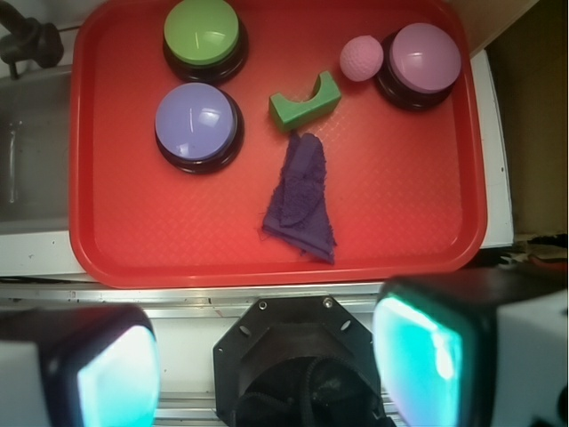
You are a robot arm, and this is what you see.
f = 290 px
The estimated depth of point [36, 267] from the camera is 12 inches.
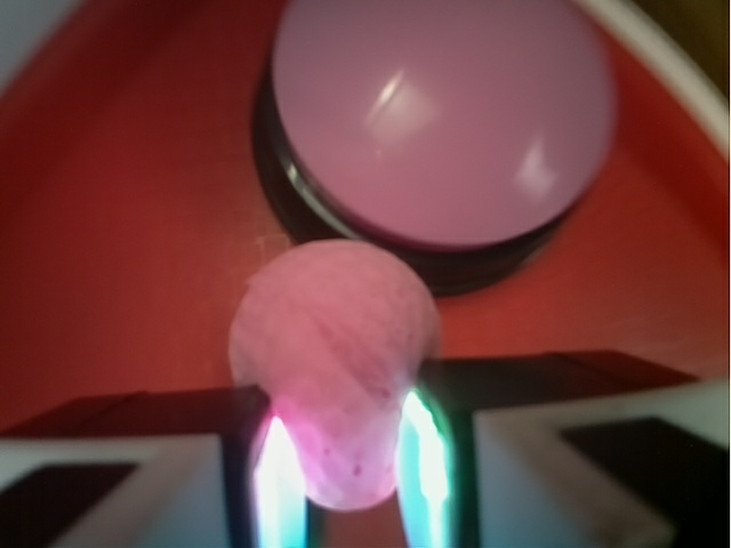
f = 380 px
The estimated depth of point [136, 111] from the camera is 4 inches.
